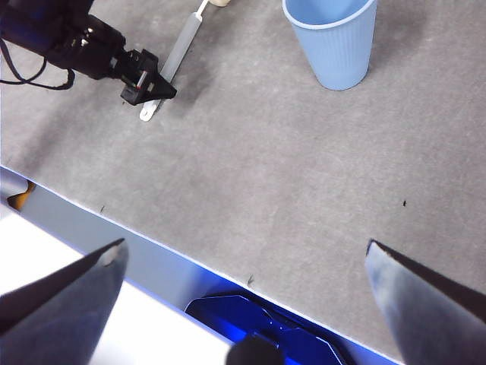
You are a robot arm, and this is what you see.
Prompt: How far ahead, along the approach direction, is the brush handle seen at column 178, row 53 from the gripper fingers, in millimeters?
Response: about 384 millimeters

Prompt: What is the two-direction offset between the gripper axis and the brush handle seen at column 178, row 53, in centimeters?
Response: 9 centimeters to the left, 7 centimeters up

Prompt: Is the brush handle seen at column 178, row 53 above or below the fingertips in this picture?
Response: above

